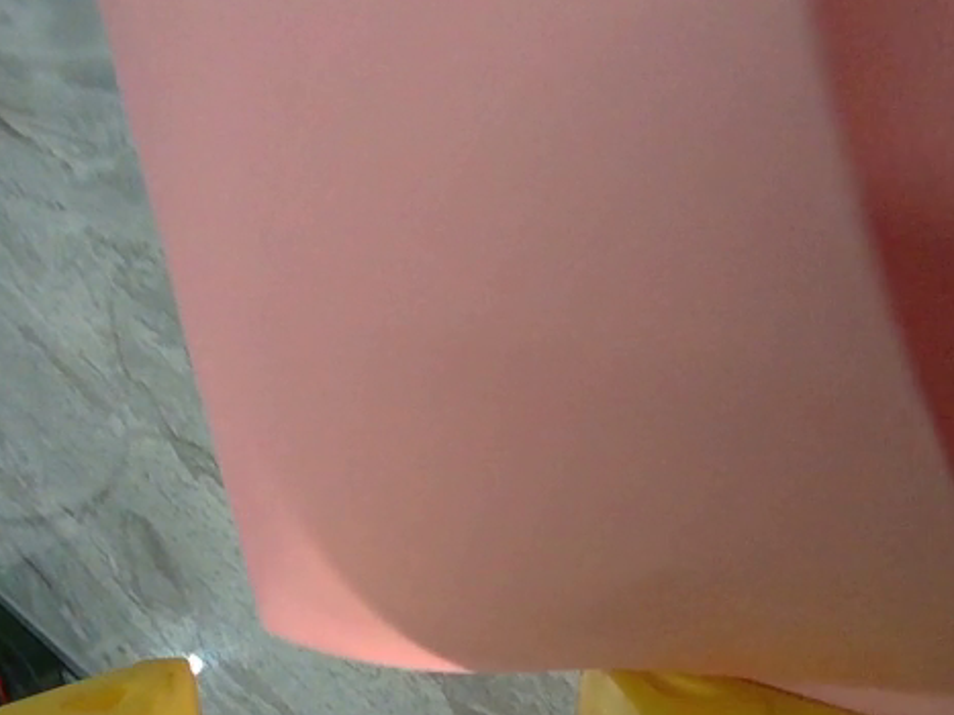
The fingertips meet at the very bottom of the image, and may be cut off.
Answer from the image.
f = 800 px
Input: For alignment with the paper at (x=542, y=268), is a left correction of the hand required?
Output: no
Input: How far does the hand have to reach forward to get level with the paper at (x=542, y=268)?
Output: Around 0.5cm to go.
